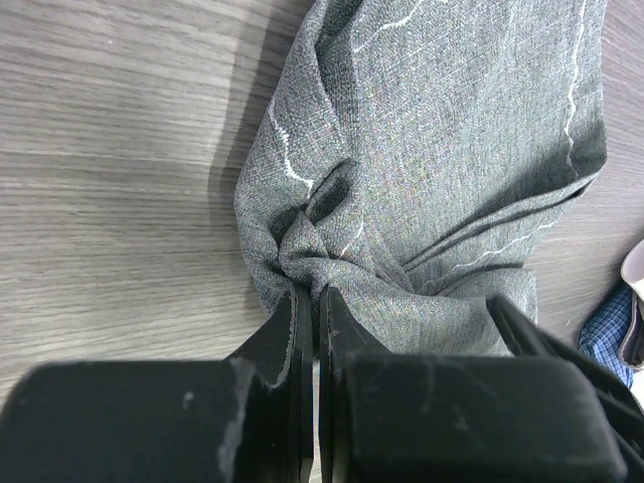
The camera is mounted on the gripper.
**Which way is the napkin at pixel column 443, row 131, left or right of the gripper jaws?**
Right.

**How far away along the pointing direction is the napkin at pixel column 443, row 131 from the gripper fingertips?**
3.0 in.

